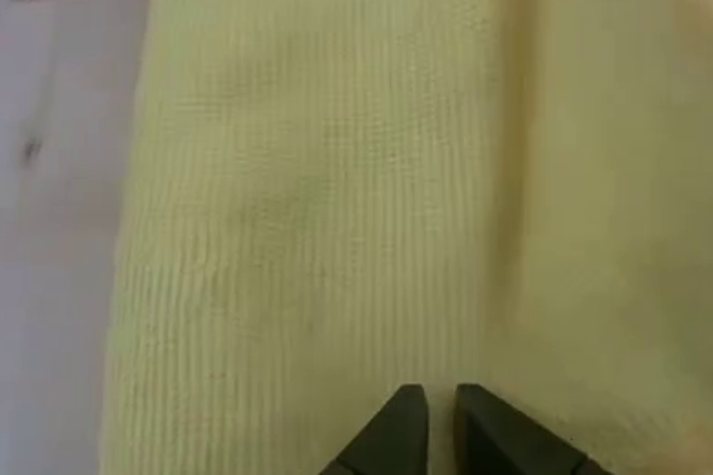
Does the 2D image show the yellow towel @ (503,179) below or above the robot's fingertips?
Above
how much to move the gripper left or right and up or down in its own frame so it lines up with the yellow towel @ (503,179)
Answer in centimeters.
1.6 cm right, then 3.5 cm up
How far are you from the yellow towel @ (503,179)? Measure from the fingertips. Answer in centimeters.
Approx. 5.4 cm
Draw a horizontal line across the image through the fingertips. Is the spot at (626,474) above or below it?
Below
